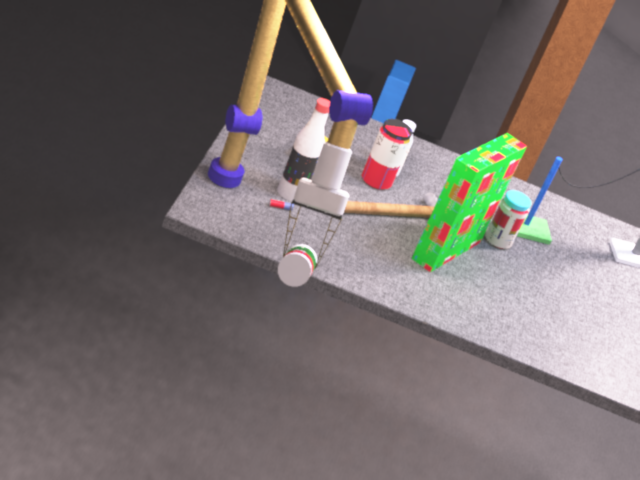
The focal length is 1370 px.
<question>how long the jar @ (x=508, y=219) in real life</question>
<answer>0.13 m</answer>
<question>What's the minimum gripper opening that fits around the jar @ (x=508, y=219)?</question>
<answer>0.06 m</answer>
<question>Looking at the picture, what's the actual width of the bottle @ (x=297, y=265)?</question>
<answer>0.05 m</answer>
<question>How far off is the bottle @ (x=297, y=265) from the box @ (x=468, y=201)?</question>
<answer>0.53 m</answer>
